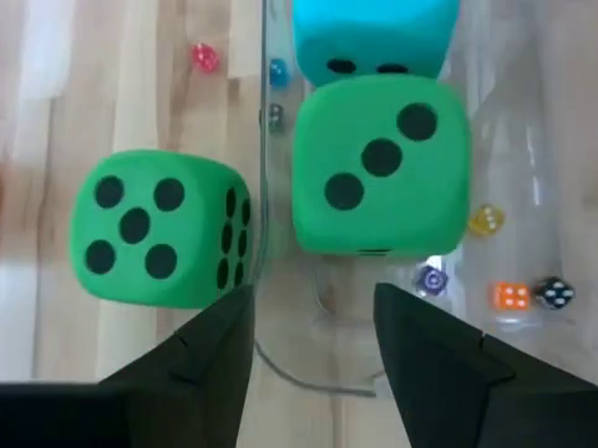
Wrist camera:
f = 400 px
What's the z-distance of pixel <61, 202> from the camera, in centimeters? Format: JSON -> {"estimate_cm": 29.0}
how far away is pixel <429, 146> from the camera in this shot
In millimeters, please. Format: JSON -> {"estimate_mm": 172}
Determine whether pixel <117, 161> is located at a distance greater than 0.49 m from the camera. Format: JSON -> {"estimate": false}
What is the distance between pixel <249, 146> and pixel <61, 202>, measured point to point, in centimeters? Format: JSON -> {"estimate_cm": 14.8}
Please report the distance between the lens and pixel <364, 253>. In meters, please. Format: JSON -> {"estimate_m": 0.191}
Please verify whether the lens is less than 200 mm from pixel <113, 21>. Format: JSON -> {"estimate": false}
